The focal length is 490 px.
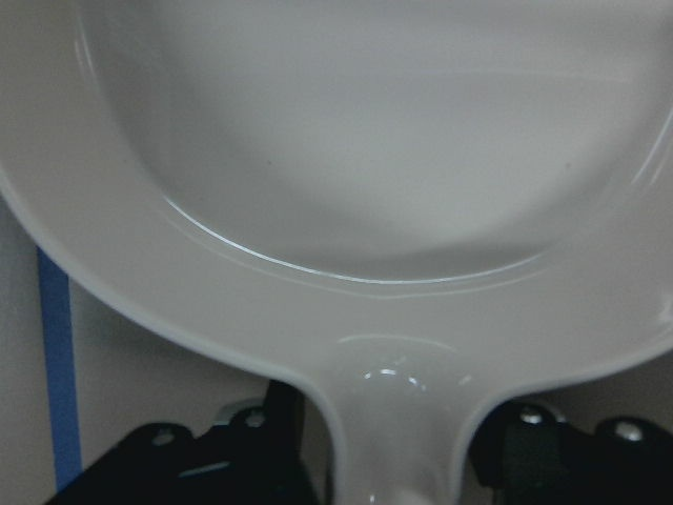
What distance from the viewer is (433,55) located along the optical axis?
162mm

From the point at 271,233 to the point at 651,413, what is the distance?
0.156 metres

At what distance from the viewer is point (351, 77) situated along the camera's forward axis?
0.162 m

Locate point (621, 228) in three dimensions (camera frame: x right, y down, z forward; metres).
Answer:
(0.095, -0.008, 0.168)

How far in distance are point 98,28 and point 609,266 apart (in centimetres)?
18.2

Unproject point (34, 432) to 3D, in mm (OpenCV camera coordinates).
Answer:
(-109, 64, 172)

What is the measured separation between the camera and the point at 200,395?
0.570ft

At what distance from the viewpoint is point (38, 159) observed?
5.60 inches

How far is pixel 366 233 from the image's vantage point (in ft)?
0.552

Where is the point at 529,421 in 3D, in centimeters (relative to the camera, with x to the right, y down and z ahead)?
(4.1, 3.8, 10.9)

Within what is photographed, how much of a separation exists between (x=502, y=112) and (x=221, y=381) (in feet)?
0.440

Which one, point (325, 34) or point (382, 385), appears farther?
point (325, 34)

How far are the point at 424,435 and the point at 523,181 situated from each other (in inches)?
3.70

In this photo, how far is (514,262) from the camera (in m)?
0.173

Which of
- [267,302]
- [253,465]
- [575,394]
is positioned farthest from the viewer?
[575,394]

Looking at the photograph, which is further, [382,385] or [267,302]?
[267,302]

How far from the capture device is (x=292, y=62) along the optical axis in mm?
160

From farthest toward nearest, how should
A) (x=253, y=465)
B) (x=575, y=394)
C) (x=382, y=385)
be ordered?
(x=575, y=394) → (x=382, y=385) → (x=253, y=465)

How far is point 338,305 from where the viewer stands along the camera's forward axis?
0.159 metres

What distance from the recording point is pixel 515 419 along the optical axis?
4.36 inches

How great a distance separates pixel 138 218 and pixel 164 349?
0.047 metres

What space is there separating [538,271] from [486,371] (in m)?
0.050

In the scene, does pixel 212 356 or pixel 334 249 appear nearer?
pixel 212 356
